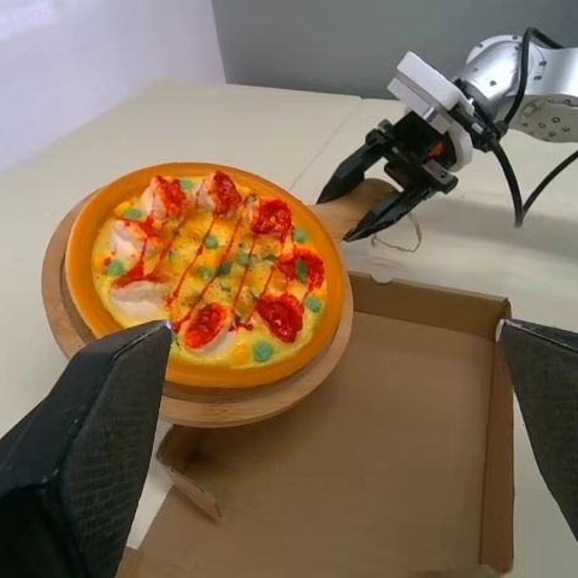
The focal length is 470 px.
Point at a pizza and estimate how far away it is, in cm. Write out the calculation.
Location: (208, 253)
Edge pixels: (103, 223), (318, 321)
Apparent size = √((318 − 103)² + (321 − 223)²) = 236 px
Physical size ≈ 14.4 cm
Depth = focal length × physical size / apparent size = 470 × 14.4 / 236 = 28.7 cm
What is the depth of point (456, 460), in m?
0.292
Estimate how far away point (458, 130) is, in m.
0.325
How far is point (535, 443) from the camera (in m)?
0.089
